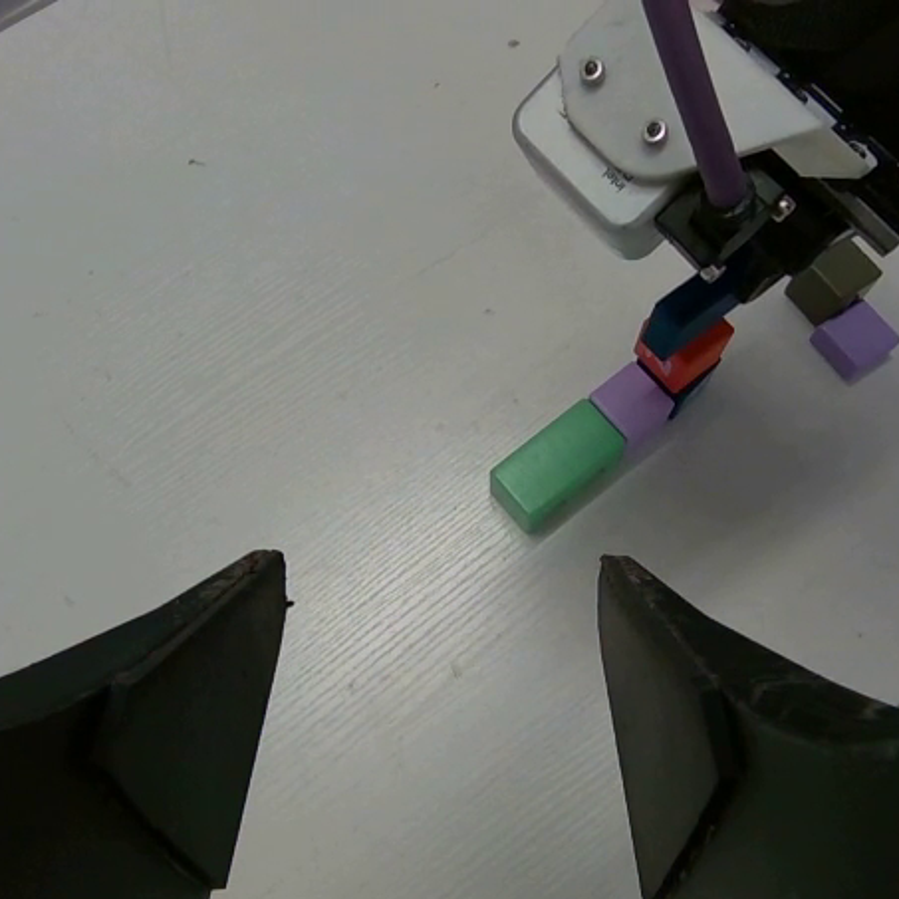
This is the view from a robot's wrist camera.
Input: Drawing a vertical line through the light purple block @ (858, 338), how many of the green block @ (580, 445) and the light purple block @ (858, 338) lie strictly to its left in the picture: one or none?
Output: one
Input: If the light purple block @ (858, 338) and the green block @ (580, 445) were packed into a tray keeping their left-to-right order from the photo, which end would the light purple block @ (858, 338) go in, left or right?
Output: right
